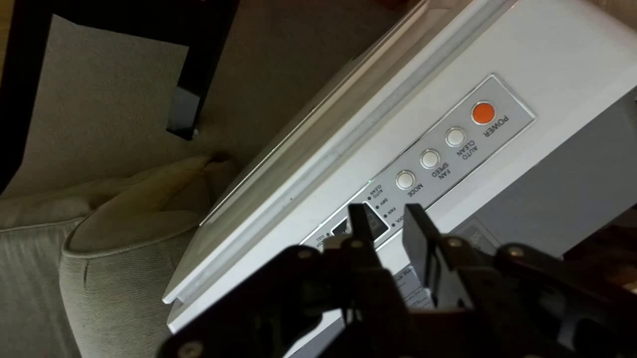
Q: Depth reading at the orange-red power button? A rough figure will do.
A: About 0.28 metres
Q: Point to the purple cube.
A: No purple cube in this image
